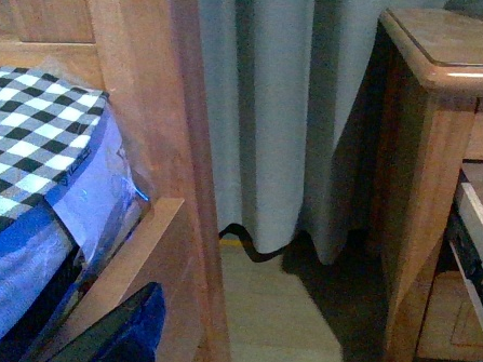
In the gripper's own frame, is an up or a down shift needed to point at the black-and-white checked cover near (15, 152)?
down

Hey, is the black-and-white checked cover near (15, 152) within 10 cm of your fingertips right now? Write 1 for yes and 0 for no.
0

